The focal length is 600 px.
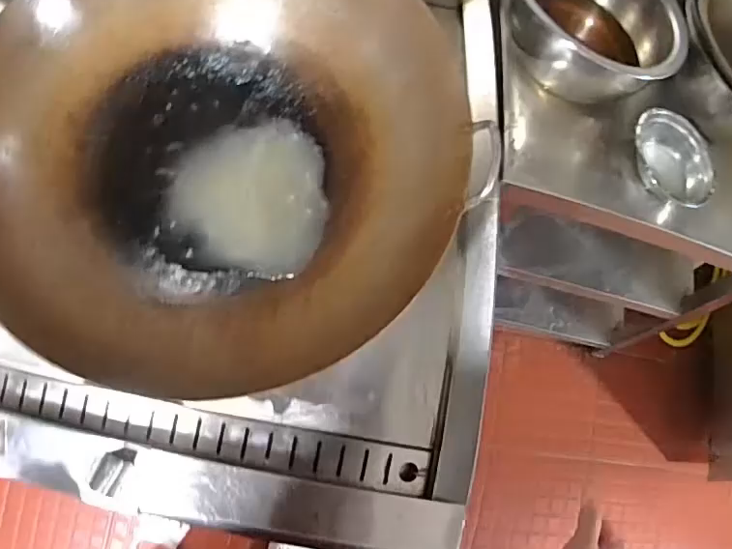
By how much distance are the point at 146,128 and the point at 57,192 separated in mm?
151

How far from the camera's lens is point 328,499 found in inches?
50.04

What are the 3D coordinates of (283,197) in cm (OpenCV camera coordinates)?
(-10.0, -9.4, 72.1)

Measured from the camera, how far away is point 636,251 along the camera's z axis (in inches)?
45.11

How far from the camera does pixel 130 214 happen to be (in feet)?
2.33

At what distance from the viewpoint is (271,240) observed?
704mm

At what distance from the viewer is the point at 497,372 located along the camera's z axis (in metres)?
1.55

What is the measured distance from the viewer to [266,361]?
0.58m

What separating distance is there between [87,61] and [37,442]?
49.0cm

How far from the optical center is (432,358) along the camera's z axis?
0.76m

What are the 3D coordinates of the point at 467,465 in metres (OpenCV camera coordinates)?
(0.133, 0.224, 0.693)

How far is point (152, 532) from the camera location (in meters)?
1.30

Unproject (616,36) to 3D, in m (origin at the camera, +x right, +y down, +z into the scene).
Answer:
(0.436, -0.377, 0.859)

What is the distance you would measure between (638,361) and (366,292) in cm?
126.8

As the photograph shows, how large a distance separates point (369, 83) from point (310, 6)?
13.6 cm

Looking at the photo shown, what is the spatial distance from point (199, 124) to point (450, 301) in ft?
1.32

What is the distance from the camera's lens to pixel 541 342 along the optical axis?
5.096 ft
